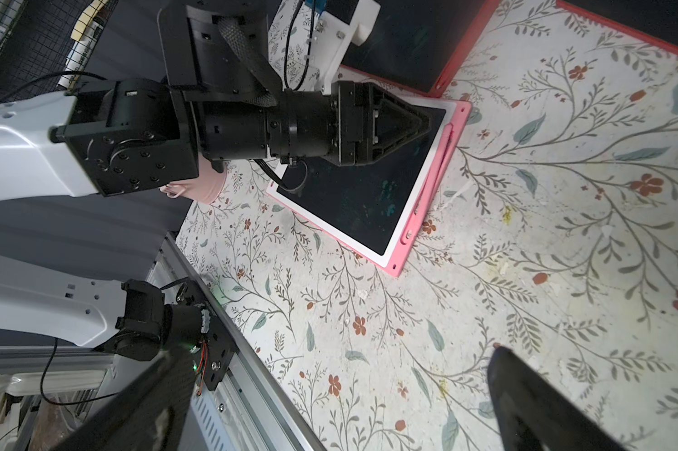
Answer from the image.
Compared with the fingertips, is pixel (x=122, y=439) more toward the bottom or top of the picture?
bottom
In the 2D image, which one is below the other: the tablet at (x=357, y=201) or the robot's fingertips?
the robot's fingertips
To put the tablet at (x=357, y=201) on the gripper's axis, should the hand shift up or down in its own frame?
down
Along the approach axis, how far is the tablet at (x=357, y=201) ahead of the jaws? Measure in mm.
268 millimetres
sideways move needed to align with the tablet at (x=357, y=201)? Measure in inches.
0.6 inches right
